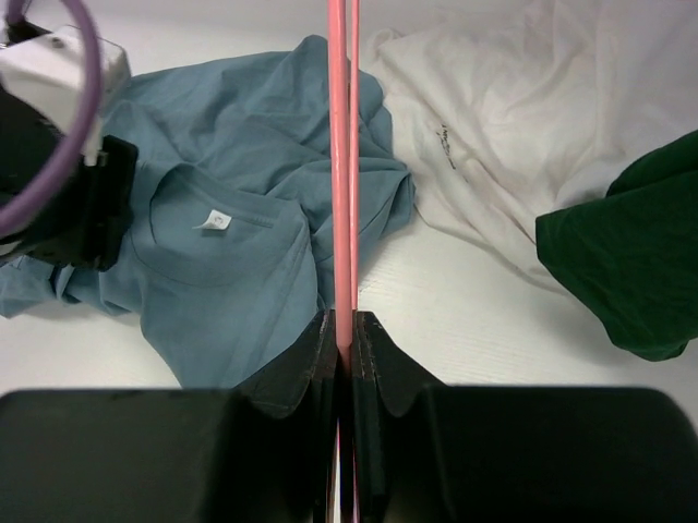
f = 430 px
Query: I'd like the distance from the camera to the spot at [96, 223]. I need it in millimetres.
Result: 298 mm.
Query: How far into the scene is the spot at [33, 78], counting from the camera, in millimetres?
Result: 196 mm.
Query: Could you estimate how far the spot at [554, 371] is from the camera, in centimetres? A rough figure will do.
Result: 38 cm.
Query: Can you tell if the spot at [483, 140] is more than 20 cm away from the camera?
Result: Yep.
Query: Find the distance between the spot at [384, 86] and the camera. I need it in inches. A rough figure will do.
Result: 19 in.
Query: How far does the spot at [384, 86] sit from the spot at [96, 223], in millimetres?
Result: 339 mm.
